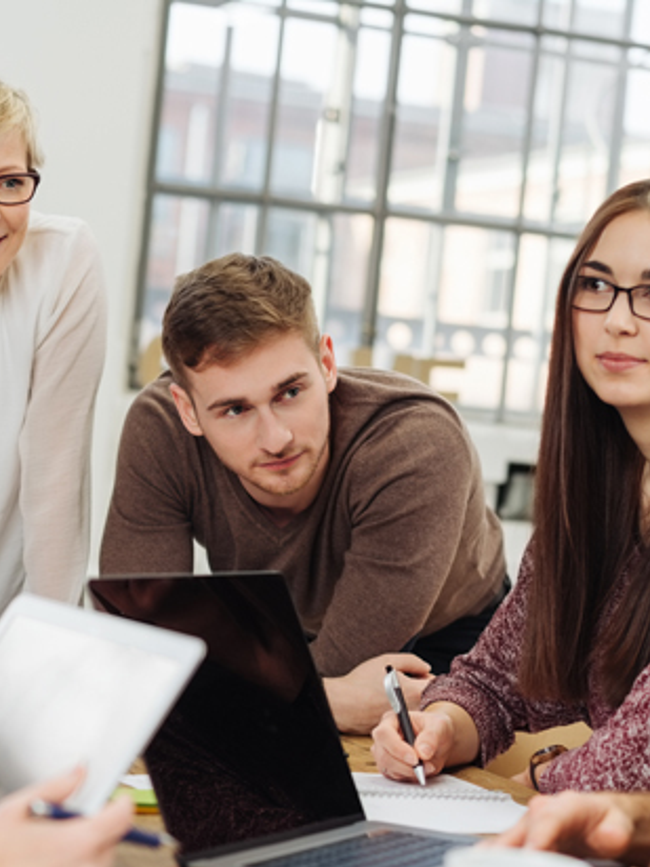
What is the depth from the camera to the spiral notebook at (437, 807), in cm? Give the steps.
Opposite edges: (355, 785), (524, 810)
True size across the line of sight ≈ 17.7 cm
Apparent size = √((524 − 355)² + (810 − 785)²) = 171 px
Focal length ≈ 1380 px
Distance = focal length × true size / apparent size = 1380 × 17.7 / 171 = 142.8 cm
